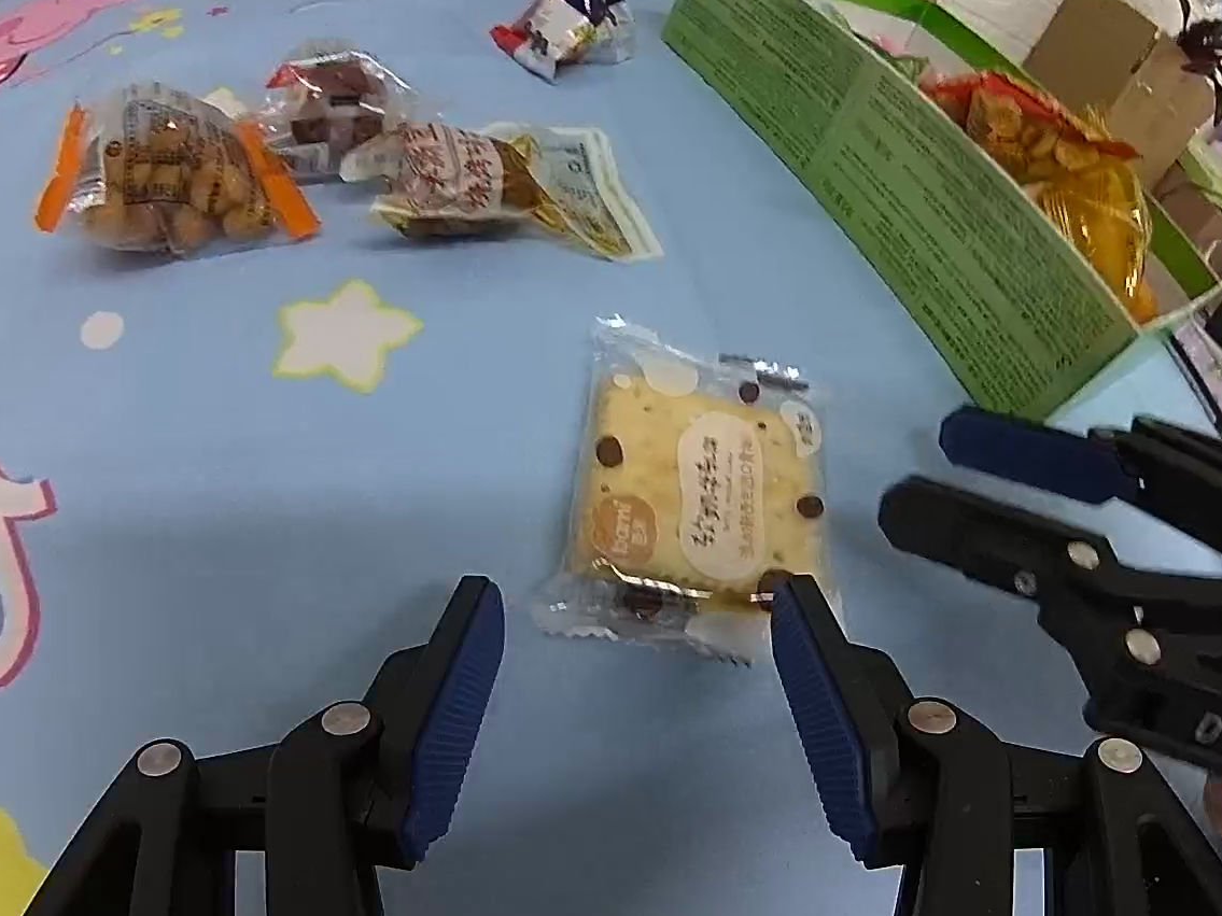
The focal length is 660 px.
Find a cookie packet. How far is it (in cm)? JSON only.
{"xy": [698, 511], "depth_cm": 14.8}
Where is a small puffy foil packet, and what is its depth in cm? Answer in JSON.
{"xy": [578, 20], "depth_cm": 24.8}
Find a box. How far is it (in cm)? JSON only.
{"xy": [1009, 303], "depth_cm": 20.2}
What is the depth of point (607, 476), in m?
0.147
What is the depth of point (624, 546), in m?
0.138
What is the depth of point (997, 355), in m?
0.211
